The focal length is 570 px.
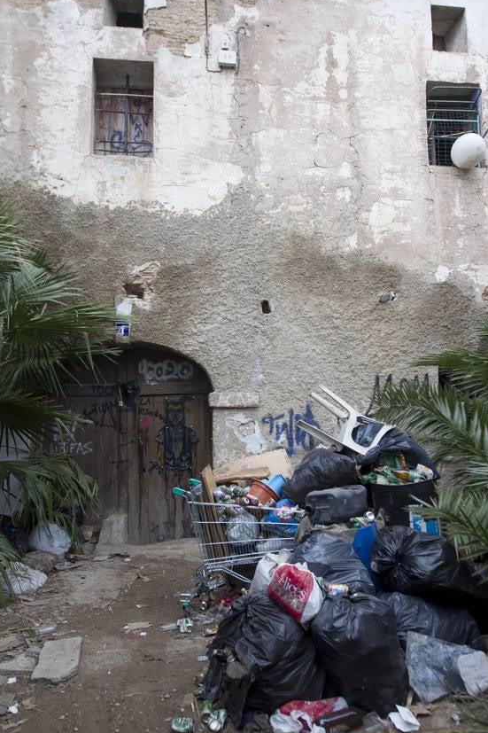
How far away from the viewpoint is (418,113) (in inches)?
257

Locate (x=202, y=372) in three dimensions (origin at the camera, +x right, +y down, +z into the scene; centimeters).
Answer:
(-47, 7, 639)

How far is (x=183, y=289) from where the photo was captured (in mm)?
6011

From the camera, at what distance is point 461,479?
383 centimetres

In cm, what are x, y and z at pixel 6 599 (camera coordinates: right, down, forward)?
(-179, 175, 429)

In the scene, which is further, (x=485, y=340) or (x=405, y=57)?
(x=405, y=57)

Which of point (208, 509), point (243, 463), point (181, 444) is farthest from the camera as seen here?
point (181, 444)

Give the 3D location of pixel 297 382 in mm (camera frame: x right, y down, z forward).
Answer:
(564, 169, 6034)

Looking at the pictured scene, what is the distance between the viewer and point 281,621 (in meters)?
2.70

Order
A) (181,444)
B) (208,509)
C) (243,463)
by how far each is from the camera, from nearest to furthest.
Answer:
(208,509) < (243,463) < (181,444)

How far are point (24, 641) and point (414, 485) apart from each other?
2.72 meters

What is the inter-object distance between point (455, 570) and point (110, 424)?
4.19m

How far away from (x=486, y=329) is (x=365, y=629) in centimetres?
300

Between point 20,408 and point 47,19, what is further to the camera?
point 47,19

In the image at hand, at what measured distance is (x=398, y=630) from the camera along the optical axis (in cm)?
302

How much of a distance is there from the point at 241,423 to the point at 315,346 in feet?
3.75

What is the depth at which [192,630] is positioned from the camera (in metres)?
3.69

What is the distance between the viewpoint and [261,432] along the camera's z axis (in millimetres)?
5955

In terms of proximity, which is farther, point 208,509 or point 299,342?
point 299,342

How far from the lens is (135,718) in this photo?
2701 mm

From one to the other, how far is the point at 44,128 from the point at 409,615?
5716 millimetres

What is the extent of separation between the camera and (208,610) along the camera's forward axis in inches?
157

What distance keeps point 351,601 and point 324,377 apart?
3.45 meters
